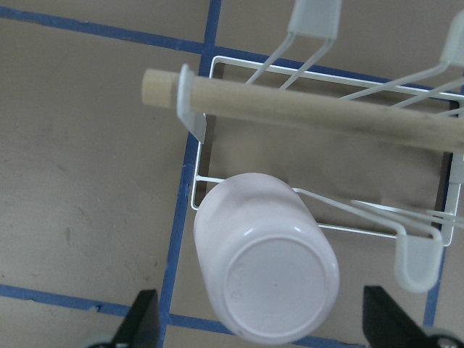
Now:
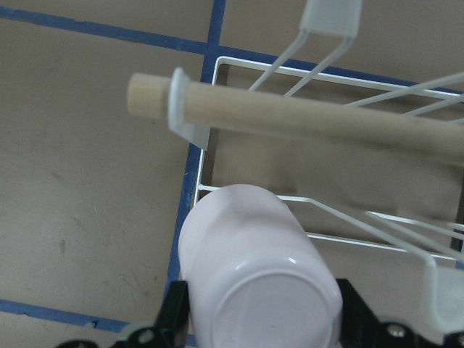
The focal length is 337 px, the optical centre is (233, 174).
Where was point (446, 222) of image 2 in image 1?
[426, 209]
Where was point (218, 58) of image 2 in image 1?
[214, 57]
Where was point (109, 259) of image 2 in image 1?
[111, 247]
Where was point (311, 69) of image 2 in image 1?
[298, 68]
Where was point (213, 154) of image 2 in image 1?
[209, 147]
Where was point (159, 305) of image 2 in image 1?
[160, 289]
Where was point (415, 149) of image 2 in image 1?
[384, 133]
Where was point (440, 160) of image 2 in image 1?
[405, 142]
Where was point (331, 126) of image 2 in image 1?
[314, 113]
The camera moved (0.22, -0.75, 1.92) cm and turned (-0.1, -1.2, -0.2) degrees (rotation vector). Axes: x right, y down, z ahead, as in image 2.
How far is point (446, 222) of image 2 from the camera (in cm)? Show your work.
Match in image 1: (426, 209)
Lens distortion: small
Corrected for the turn = (426, 209) rotated by (0.1, 1.2, 0.2) degrees = (435, 210)
Parallax in y = 210 - 222 = -12 px
Pixels from centre = 210 - 174 = 36 px
Depth = (focal length · move down - pixels from centre · move ahead) / parallax = (337 · (-0.75) - 36 · 1.92) / (-12) = (-252.75 - 69.12) / (-12) = -321.87 / (-12) = 26.8 cm
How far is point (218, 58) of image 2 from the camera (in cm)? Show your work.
Match in image 1: (214, 57)
Lens distortion: small
Corrected for the turn = (214, 57) rotated by (0.1, 1.2, 0.2) degrees = (221, 56)
Parallax in x = 221 - 218 = 3 px, too small to triangulate
Depth ≈ 27.1 cm
